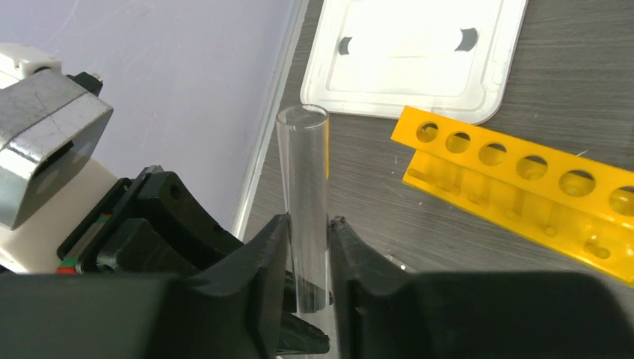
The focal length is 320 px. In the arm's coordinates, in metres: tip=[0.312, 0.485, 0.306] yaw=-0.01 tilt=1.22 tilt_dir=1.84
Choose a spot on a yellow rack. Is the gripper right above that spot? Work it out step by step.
Yellow rack: pixel (549, 194)
Spot straight below the gripper: (306, 222)
Error right in the image ≈ 0.094 m
Error up in the image ≈ 0.034 m
Image right, in the arm's axes = (cos(yaw), sin(yaw)) = (cos(-0.01), sin(-0.01)) = (1.000, -0.010)
Image up, in the arm's axes = (-sin(yaw), cos(yaw)) = (0.010, 1.000)
Move = error right · image right + error up · image up = 0.094 · (1.000, -0.010) + 0.034 · (0.010, 1.000) = (0.094, 0.033) m
Target = tip + move = (0.312, 0.485) + (0.094, 0.033) = (0.406, 0.518) m
Length of the move = √(0.094² + 0.033²) = 0.100 m
Lined up (within 0.02 m)? 0.100 ≥ 0.02, so no
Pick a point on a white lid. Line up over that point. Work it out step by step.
White lid: pixel (413, 52)
Spot straight below the gripper: (306, 222)
Error right in the image ≈ -0.027 m (measured parallel to the ground, though from here the point appears right of the landing spot)
Error up in the image ≈ 0.259 m
Image right, in the arm's axes = (cos(yaw), sin(yaw)) = (cos(-0.01), sin(-0.01)) = (1.000, -0.010)
Image up, in the arm's axes = (-sin(yaw), cos(yaw)) = (0.010, 1.000)
Move = error right · image right + error up · image up = -0.027 · (1.000, -0.010) + 0.259 · (0.010, 1.000) = (-0.024, 0.259) m
Target = tip + move = (0.312, 0.485) + (-0.024, 0.259) = (0.288, 0.744) m
Length of the move = √((-0.024)² + 0.259²) = 0.260 m
Lined up already (within 0.02 m)? 0.260 ≥ 0.02, so no
